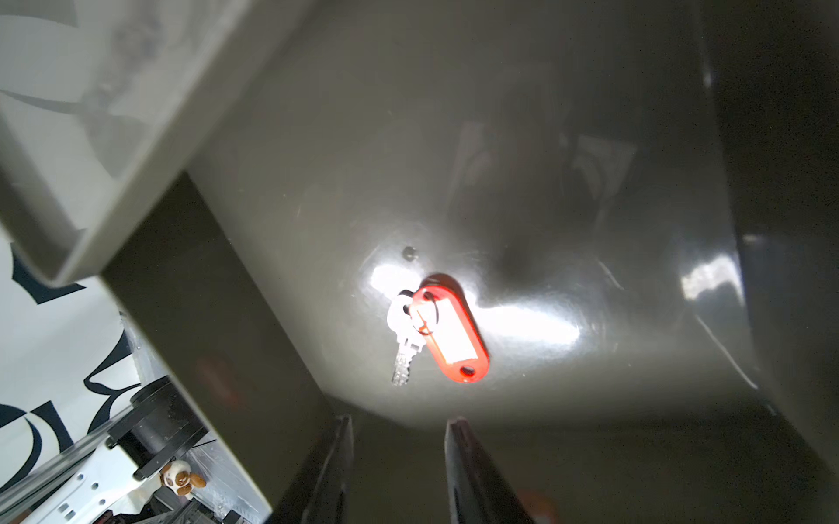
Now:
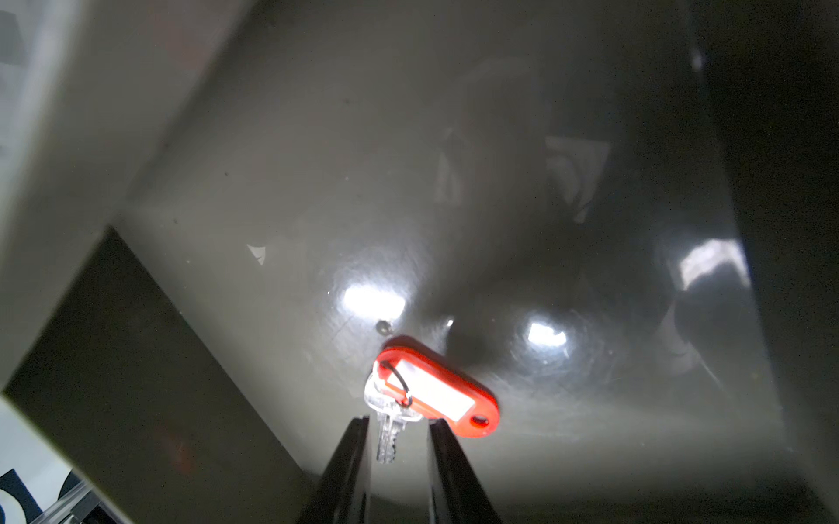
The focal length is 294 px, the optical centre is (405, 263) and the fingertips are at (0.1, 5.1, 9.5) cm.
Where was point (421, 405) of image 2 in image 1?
[433, 343]
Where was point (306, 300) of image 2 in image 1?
[344, 236]
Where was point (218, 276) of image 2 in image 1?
[267, 208]
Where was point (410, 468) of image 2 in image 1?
[421, 391]
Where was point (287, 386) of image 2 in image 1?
[319, 312]
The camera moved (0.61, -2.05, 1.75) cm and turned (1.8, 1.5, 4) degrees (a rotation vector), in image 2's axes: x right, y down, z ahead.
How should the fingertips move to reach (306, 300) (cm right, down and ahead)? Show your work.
In image 1: (344, 236)
Lens distortion: small
With the camera's turn undone = (344, 236) rotated by (-1.8, -1.5, -4) degrees = (335, 250)
Shift in y = 250 - 300 = -50 px
Pixels from centre = 250 - 263 = -13 px
Depth = (focal length * move down - pixels from centre * move ahead) / shift = (294 * (-2.05) - (-13) * 1.75) / (-50) = (-602.7 - (-22.75)) / (-50) = -579.95 / (-50) = 11.6 cm
Right of the camera = (x - centre x) * depth / focal length = (306 - 405) * 11.6 / 294 = -3.9 cm
Down from the camera = (y - centre y) * depth / focal length = (300 - 263) * 11.6 / 294 = 1.5 cm
From the fingertips = (right, down, depth) - fingertips = (-3.9, 1.5, 11.6) - (0.1, 5.1, 9.5) = (-4.0, -3.6, 2.1) cm
Between the fingers? no
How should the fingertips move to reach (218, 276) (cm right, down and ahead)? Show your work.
In image 1: (267, 208)
Lens distortion: small, but non-square pixels can throw off triangulation
Estimated depth ~ 11.9 cm
Right of the camera = (x - centre x) * depth / focal length = (218 - 405) * 11.9 / 294 = -7.6 cm
Down from the camera = (y - centre y) * depth / focal length = (276 - 263) * 11.9 / 294 = 0.5 cm
From the fingertips = (right, down, depth) - fingertips = (-7.6, 0.5, 11.9) - (0.1, 5.1, 9.5) = (-7.7, -4.6, 2.4) cm
Between the fingers? no
